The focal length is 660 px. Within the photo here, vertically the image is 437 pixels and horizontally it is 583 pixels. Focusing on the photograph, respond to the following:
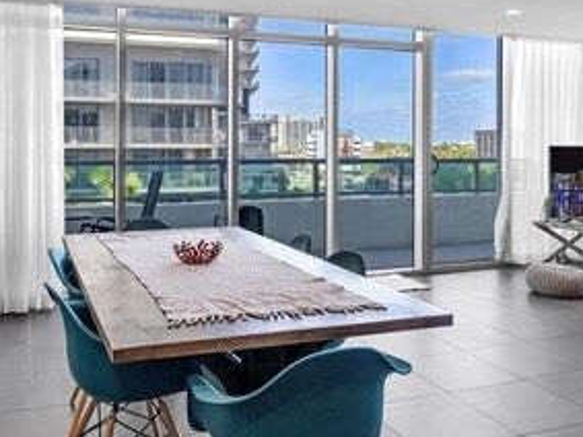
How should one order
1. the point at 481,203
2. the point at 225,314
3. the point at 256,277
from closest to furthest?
the point at 225,314
the point at 256,277
the point at 481,203

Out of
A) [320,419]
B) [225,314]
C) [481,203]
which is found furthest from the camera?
[481,203]

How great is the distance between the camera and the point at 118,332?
78.1 inches

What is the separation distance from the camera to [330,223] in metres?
6.60

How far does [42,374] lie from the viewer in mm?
3998

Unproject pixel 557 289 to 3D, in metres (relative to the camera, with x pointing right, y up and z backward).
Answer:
(2.31, -0.60, -6.00)

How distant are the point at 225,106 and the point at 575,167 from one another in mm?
3652

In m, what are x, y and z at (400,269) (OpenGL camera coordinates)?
(1.14, -0.51, -7.12)

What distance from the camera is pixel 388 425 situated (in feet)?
10.9

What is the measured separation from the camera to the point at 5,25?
4989 mm

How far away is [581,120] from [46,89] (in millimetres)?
5772

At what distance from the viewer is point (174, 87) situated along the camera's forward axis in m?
5.91

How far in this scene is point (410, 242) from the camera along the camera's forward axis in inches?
298

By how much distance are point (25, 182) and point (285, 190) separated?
263 cm

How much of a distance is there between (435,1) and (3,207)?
3.85 metres

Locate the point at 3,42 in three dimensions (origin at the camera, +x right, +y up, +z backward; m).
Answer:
(-2.27, 1.38, -4.99)

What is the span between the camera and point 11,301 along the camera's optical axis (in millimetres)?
5249

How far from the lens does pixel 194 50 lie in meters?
5.91

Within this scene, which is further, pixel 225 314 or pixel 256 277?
pixel 256 277

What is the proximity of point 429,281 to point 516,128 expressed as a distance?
200cm

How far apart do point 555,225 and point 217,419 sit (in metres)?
5.58

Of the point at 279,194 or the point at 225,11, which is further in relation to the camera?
the point at 279,194
